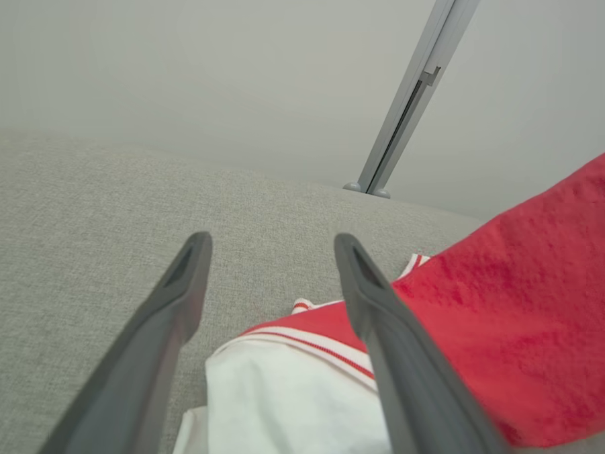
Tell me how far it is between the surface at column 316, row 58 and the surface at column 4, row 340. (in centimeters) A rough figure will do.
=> Roughly 59 centimeters in a straight line.
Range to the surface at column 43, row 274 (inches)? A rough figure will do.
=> Its depth is about 8 inches.
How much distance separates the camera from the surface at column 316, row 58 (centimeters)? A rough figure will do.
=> Around 58 centimeters.
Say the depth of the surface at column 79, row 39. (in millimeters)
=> It's about 540 millimeters away.
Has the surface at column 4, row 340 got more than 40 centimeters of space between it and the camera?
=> no
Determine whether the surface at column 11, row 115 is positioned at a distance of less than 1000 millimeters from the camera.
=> yes
